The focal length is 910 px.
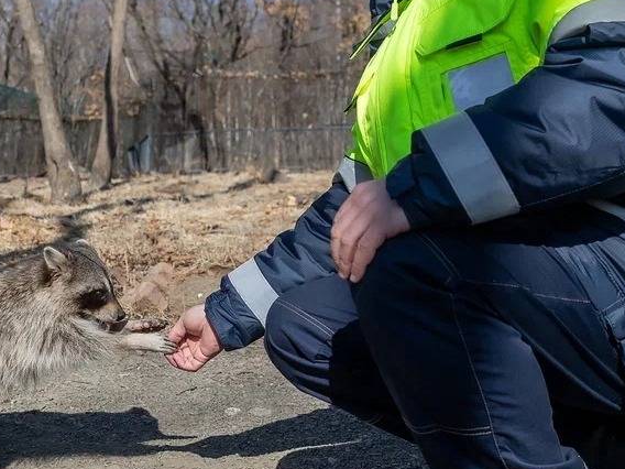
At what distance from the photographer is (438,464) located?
191 centimetres

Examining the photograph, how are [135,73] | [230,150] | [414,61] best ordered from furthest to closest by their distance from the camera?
[135,73] > [230,150] > [414,61]

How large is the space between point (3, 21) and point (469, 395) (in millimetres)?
31677

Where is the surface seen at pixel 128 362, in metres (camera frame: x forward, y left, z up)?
(4.22, 0.87, -0.60)

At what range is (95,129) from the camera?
23.4 metres

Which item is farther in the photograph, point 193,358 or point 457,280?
point 193,358

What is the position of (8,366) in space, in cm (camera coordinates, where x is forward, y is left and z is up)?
(311, 107, -46)

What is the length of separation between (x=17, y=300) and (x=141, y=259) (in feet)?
9.06

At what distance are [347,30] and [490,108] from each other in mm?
21638

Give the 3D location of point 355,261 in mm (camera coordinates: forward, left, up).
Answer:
(1860, -84, -54)

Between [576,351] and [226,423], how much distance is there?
1853 millimetres

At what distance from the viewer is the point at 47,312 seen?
3.33m

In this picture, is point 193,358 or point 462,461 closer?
point 462,461

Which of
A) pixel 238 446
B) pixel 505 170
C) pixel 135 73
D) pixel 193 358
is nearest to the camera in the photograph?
pixel 505 170

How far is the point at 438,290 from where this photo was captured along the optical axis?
178 centimetres

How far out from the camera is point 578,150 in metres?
1.67

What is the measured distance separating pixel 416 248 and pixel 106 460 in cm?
172

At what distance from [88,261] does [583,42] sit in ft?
7.99

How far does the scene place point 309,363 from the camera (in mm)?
2378

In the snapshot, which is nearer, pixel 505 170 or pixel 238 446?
pixel 505 170

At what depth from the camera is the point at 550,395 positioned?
1962 millimetres

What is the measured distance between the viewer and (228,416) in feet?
11.5

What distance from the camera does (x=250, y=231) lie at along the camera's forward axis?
24.2 feet
